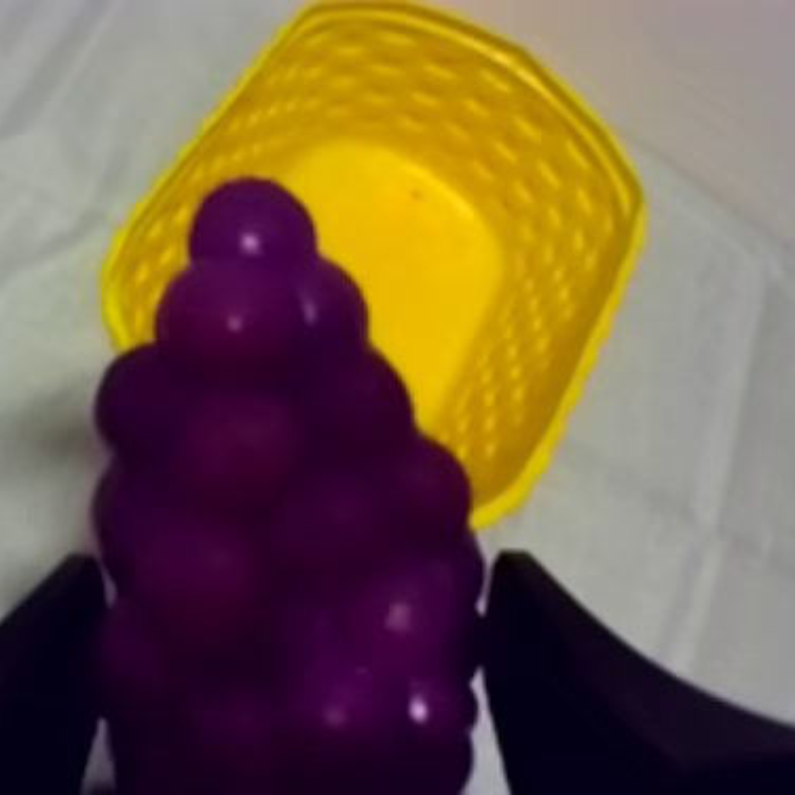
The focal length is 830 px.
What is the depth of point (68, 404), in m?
0.366
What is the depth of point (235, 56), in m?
0.425
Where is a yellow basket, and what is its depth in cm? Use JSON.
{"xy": [449, 161], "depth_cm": 41.5}
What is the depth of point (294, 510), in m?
0.107
